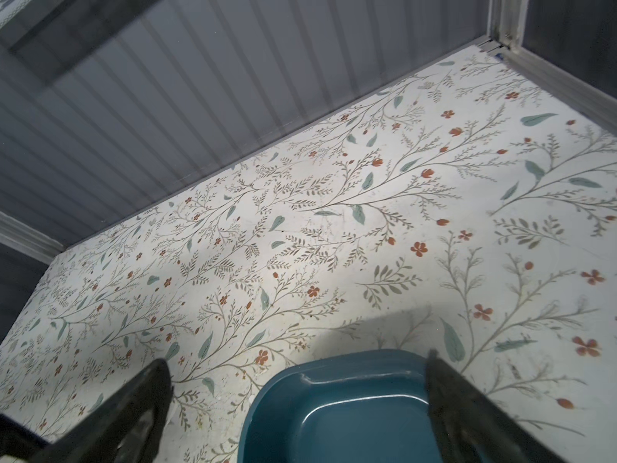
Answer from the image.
**Question:** I'd like to know which is nearer the camera: the point at (362, 417) or the point at (235, 28).
**Answer:** the point at (362, 417)

**Question:** Guess how far the point at (61, 62) is from the lens.
**Answer:** ~0.430 m

**Question:** Which lies at the greater depth: the point at (98, 124) or the point at (334, 211)?
**Answer:** the point at (98, 124)

**Question:** Find the depth of the point at (228, 57).
**Answer:** ~0.454 m

**Question:** Camera distance of the point at (444, 426)?
**Answer:** ~0.086 m

